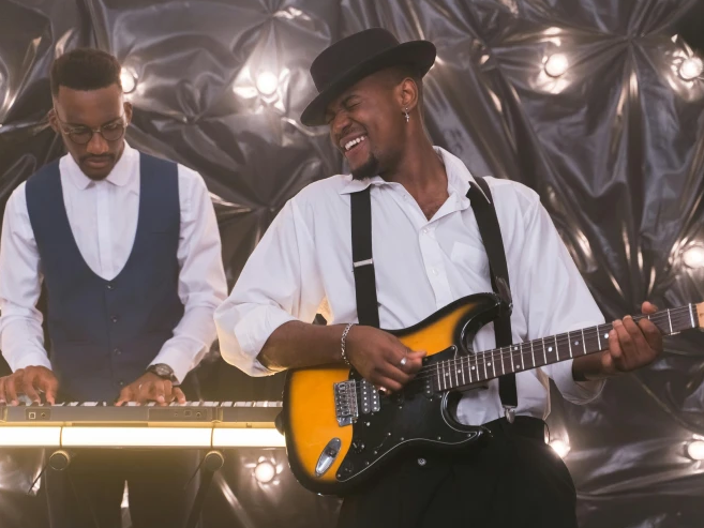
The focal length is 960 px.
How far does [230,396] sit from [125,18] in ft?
4.55

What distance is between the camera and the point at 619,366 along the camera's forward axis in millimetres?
2226

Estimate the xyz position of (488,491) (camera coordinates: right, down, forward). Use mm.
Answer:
(322, 537, 2269)

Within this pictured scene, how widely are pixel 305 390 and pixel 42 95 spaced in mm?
1515

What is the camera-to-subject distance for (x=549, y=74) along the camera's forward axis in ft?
11.6

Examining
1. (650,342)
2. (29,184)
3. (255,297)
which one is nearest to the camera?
(650,342)

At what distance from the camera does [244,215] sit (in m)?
3.43

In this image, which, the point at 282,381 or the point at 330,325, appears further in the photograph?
the point at 282,381

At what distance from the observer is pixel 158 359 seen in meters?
3.11

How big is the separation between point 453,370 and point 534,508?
373 mm

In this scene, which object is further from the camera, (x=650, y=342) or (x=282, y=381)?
(x=282, y=381)

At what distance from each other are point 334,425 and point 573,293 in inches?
28.6

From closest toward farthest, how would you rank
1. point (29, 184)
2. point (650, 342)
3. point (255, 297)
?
point (650, 342) → point (255, 297) → point (29, 184)

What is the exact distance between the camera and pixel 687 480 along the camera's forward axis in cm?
338

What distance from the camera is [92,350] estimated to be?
3060 mm

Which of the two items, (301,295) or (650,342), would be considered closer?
(650,342)

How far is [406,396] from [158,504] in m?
1.08

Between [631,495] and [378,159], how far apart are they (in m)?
1.59

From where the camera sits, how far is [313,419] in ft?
8.26

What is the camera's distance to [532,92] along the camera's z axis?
3.56 m

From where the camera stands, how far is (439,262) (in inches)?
102

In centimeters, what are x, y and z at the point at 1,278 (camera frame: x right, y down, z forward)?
(-116, 5, 322)

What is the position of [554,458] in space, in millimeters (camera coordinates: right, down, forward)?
(502, 483, 2372)
